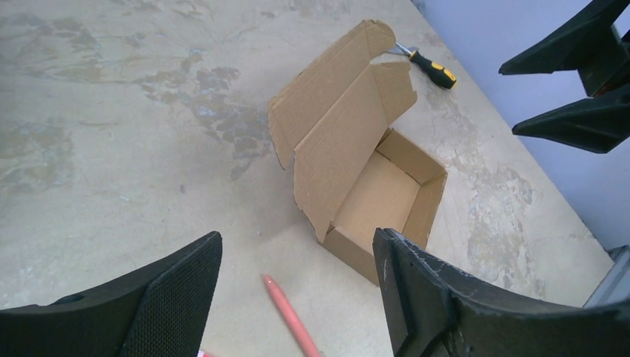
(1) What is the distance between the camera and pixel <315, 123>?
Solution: Approx. 307 mm
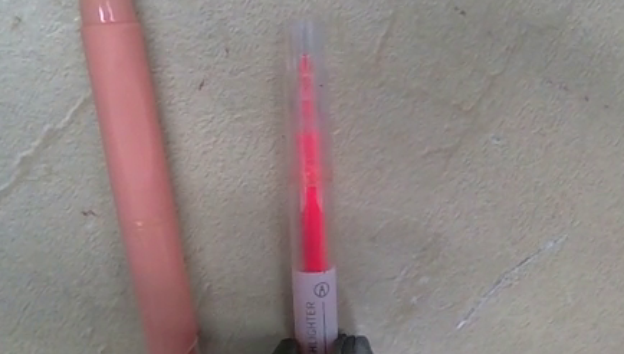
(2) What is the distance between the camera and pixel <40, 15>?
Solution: Approx. 125 mm
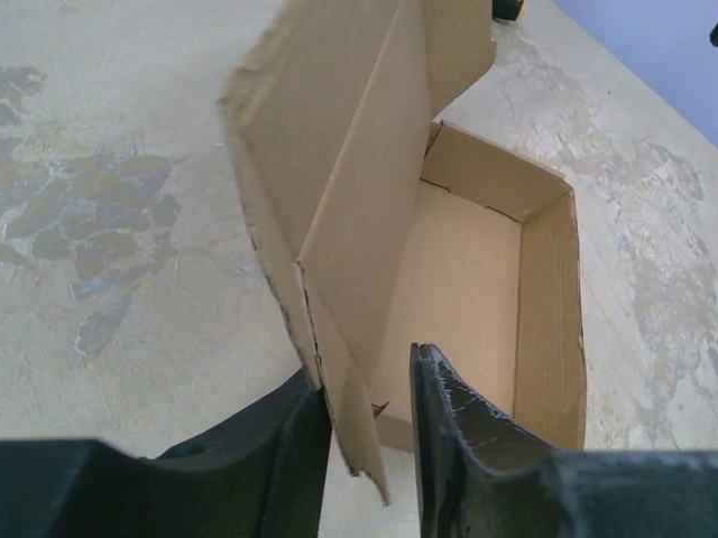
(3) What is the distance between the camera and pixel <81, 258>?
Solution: Approx. 239 mm
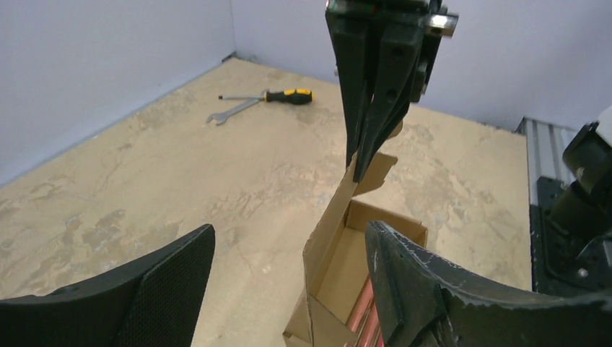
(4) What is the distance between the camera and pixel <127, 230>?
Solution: Approx. 406 mm
